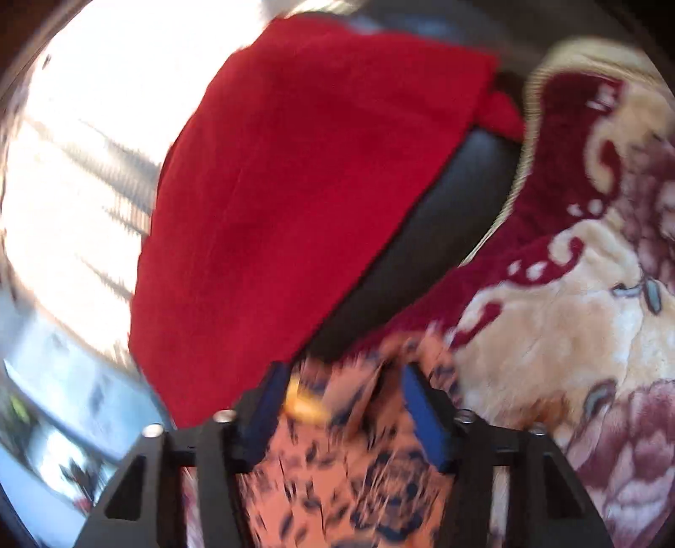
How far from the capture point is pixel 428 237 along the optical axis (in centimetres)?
29.7

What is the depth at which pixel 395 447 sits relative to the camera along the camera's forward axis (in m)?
0.171

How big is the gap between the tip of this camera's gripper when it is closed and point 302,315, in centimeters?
26.9

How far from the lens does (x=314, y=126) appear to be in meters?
0.306

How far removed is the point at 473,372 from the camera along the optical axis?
183 millimetres

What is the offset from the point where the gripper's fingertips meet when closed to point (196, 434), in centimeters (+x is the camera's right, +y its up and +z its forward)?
(-4.9, -0.9, -6.2)

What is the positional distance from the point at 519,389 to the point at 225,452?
0.588 ft

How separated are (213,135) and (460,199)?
432 millimetres

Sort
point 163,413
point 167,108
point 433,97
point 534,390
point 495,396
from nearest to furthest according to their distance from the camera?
point 534,390 < point 495,396 < point 433,97 < point 167,108 < point 163,413

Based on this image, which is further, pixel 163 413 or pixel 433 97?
pixel 163 413

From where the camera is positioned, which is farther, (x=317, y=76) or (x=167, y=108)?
(x=167, y=108)

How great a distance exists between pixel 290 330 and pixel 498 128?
42.1 cm

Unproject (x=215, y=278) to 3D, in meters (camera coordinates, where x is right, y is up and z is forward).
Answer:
(-0.244, 0.037, 0.461)

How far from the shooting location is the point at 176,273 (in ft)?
1.693

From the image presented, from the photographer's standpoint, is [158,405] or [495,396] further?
[158,405]

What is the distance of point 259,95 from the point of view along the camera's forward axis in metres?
0.307

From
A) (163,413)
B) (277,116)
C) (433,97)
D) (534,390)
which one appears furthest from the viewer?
(163,413)

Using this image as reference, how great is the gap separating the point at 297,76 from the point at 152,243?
1.866 ft

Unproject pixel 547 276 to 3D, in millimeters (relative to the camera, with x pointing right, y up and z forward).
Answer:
(172, 17, 165)

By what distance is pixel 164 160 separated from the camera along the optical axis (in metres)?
0.521

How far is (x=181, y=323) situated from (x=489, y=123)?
727mm

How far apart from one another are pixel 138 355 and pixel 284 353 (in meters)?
0.796

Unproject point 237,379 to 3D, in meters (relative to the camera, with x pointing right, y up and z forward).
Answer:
(-0.226, -0.180, 0.510)

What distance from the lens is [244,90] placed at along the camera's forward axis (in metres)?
0.311

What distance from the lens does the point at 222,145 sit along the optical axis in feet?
1.205

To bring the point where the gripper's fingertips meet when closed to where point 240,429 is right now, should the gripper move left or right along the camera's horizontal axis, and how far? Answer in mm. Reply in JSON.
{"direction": "left", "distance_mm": 33}

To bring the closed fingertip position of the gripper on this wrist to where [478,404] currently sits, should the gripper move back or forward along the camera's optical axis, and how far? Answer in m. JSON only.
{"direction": "forward", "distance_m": 0.034}
